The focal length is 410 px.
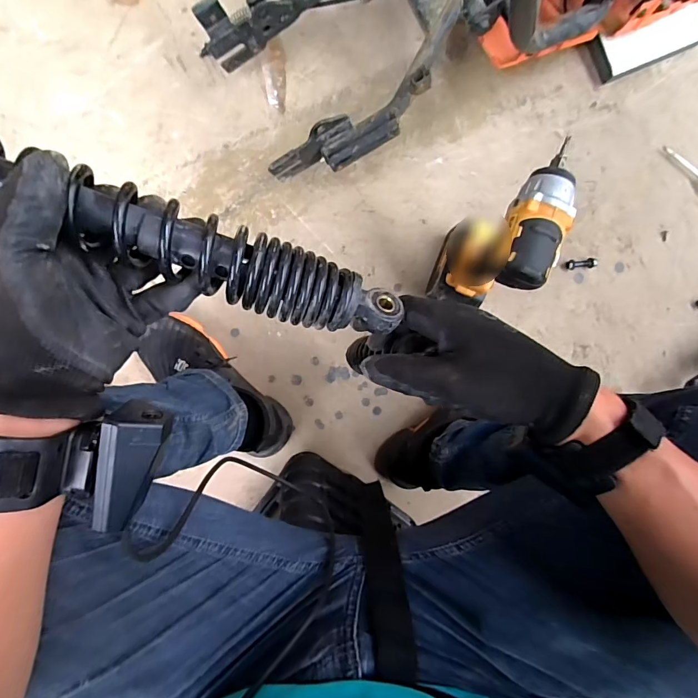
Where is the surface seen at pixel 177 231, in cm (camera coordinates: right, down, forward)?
(-9.9, -6.7, 23.6)

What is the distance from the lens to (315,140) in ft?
1.79

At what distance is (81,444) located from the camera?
21.7cm

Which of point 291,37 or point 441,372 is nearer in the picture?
point 441,372

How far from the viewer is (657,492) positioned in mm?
236

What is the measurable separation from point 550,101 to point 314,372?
59.8 cm

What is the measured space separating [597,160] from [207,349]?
2.334 ft

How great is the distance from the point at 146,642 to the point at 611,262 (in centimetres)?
81.8

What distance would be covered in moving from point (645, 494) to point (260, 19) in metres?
0.68

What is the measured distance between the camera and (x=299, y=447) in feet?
2.18

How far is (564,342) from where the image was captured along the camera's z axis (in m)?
0.71

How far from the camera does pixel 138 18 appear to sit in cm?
62.0

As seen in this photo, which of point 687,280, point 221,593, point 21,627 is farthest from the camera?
point 687,280

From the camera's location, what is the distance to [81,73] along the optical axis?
61.4 cm

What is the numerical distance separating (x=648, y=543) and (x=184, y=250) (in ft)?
1.07

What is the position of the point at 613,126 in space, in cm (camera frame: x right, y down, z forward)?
(45.0, -37.8, 69.9)

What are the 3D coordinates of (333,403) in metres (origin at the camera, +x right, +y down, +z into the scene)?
(-0.026, 0.088, 0.664)

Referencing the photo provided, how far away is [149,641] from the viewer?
28.7 centimetres

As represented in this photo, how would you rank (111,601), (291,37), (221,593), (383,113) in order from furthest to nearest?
(291,37) > (383,113) > (221,593) > (111,601)

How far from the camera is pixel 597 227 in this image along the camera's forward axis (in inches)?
28.36

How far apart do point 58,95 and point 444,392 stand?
0.73 metres

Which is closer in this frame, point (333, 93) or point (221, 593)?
point (221, 593)

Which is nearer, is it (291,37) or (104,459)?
(104,459)
